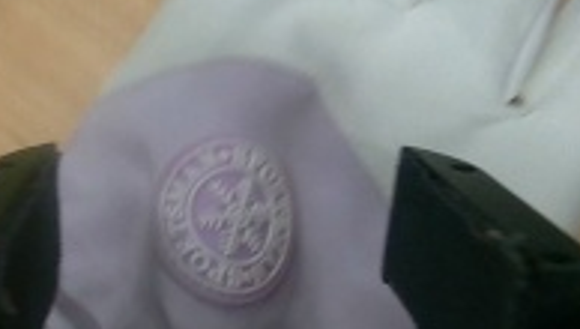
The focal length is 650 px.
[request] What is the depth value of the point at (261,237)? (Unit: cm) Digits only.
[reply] 11.9
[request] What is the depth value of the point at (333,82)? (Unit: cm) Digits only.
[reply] 13.9
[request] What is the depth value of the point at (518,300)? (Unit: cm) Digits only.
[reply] 7.3
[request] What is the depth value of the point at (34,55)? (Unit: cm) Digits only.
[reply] 22.1
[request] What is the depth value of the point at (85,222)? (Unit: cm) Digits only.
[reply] 12.2
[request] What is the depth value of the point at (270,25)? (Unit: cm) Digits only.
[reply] 14.1
